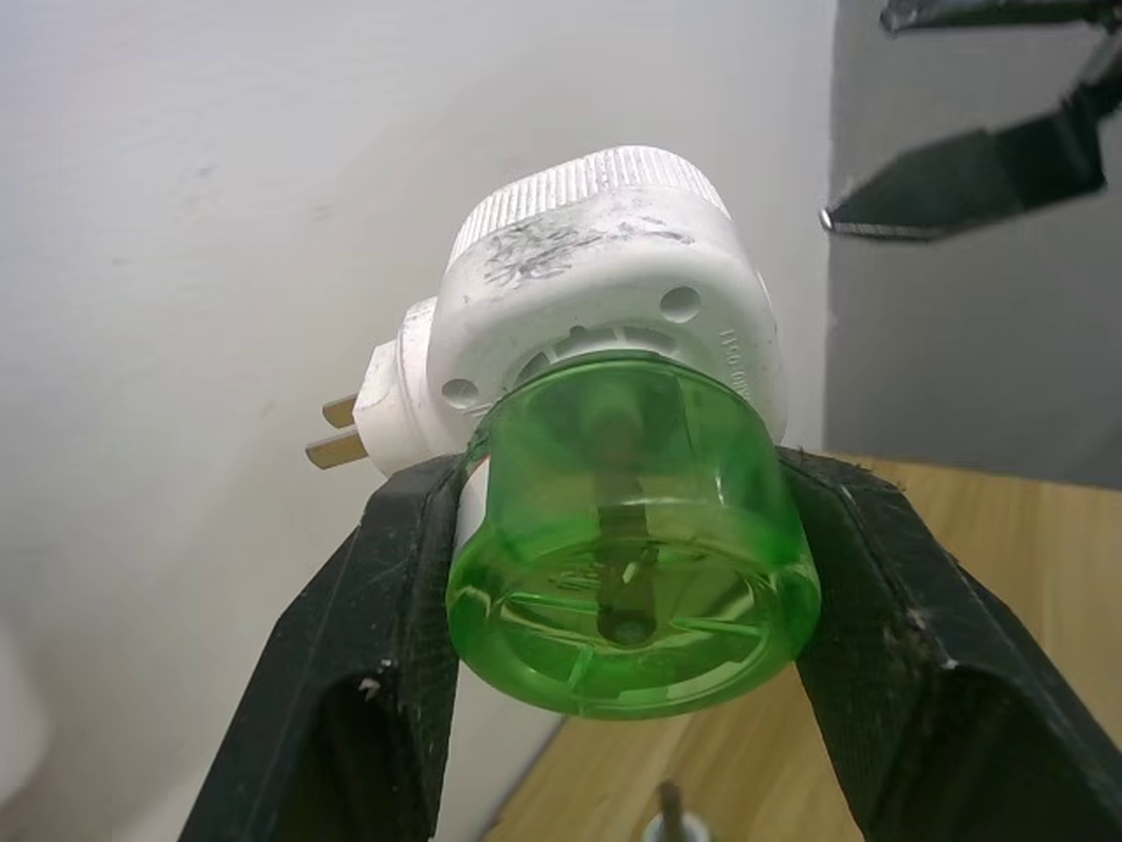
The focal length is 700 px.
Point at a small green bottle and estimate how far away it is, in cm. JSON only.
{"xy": [633, 579], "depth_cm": 7.1}
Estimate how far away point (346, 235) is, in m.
0.199
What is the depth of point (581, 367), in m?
0.087
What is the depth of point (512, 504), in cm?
7.1
